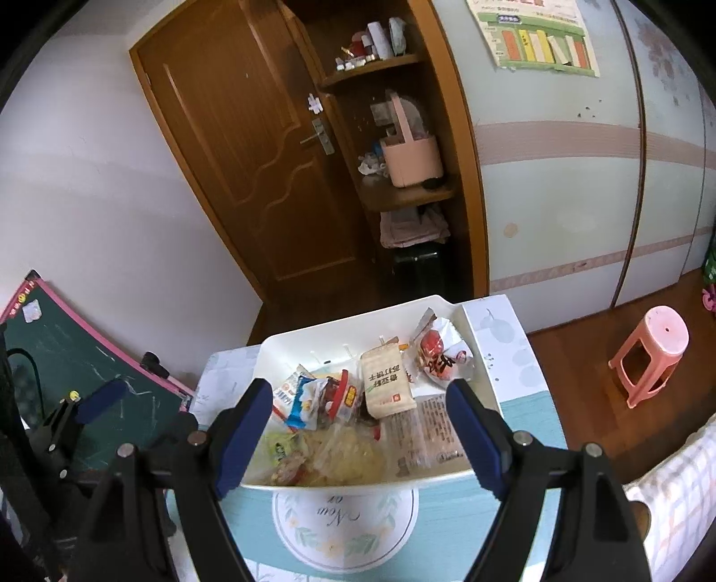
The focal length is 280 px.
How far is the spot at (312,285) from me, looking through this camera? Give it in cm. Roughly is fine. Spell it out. one hundred seventy-one centimetres
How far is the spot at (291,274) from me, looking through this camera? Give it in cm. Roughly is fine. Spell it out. one hundred sixty-seven centimetres
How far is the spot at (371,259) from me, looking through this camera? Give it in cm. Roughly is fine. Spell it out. one hundred fifty-eight centimetres
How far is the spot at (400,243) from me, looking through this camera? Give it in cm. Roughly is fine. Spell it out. one hundred five centimetres
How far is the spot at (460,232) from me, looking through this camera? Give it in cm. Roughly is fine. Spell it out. eighty-four centimetres
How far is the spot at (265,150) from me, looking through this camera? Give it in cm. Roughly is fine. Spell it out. one hundred fourteen centimetres
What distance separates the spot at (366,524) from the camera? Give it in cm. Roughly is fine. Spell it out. twenty-five centimetres
